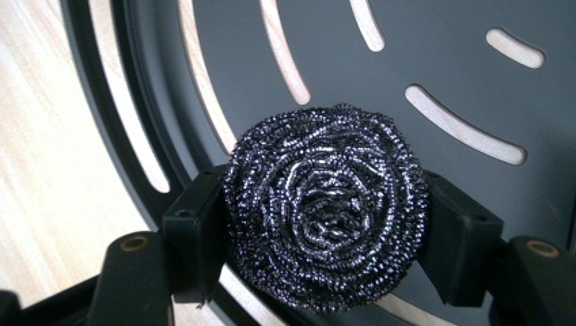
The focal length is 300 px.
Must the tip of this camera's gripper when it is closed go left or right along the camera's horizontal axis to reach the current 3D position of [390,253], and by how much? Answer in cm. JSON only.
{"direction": "right", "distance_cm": 1.7}

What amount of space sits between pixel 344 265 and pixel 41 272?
6.66 inches

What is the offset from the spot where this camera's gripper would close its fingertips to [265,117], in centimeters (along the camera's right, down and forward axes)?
(-1.9, -2.8, 2.5)

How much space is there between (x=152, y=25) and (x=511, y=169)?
17.5 cm

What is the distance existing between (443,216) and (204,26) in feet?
0.427

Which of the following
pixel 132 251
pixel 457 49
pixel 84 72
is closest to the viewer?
pixel 132 251

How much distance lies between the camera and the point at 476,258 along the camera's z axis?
0.066m

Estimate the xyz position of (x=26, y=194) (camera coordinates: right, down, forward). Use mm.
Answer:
(-139, 17, 156)

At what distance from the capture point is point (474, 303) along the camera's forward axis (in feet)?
0.228

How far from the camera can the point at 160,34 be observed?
14.3 centimetres

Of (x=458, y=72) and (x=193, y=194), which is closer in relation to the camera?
(x=193, y=194)

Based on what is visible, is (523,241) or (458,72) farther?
(458,72)

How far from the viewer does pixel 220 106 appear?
0.461 feet

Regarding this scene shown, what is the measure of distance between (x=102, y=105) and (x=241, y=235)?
116mm

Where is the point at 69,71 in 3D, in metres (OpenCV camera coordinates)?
(-0.113, -0.048, 0.152)

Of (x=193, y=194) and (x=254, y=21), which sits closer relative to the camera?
(x=193, y=194)

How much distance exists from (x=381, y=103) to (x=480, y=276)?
82 millimetres

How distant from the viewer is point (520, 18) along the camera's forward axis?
4.82 inches

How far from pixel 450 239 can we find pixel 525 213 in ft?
0.260

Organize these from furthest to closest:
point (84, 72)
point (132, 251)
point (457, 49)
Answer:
1. point (84, 72)
2. point (457, 49)
3. point (132, 251)

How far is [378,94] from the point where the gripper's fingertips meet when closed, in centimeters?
5.2

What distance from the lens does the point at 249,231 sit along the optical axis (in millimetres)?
75

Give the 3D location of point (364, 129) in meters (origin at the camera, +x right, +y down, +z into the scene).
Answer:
(0.019, -0.008, 0.073)

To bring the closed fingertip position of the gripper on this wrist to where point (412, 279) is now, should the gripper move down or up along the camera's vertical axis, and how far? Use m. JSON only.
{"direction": "down", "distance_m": 0.044}

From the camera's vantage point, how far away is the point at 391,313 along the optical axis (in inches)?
5.15

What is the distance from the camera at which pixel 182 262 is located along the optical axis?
67 mm

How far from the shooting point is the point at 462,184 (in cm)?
12.6
